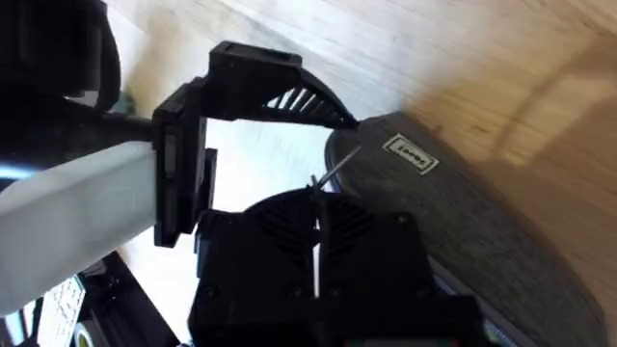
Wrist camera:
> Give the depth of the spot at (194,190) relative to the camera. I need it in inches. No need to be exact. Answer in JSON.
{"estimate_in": 9}
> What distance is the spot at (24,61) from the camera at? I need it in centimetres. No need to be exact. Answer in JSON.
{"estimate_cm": 21}
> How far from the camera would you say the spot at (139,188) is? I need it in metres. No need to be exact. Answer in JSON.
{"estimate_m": 0.21}
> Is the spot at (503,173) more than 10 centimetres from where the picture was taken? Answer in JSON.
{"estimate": true}
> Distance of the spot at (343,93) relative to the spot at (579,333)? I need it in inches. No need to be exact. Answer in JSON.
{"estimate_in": 10}
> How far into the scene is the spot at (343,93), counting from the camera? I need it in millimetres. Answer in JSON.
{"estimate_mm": 335}
